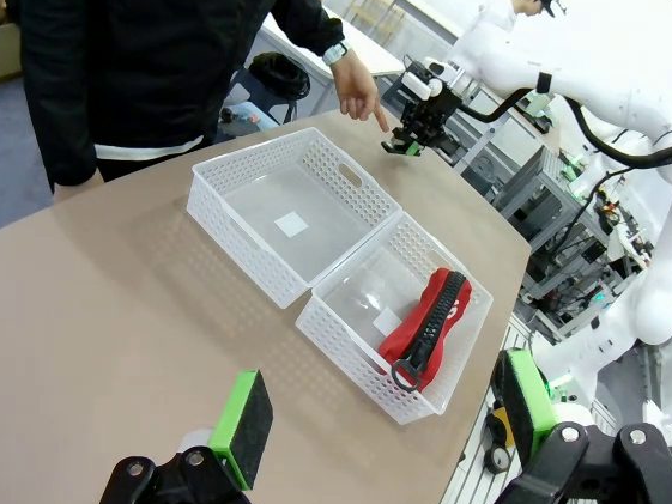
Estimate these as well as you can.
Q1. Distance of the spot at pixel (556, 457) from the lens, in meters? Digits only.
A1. 0.078

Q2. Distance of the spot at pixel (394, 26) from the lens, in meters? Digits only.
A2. 3.481

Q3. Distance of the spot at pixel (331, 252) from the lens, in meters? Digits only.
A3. 0.667

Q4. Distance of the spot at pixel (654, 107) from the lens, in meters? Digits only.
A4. 0.589

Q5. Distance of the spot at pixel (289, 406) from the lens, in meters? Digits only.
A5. 0.471

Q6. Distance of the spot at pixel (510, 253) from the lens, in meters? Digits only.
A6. 1.001

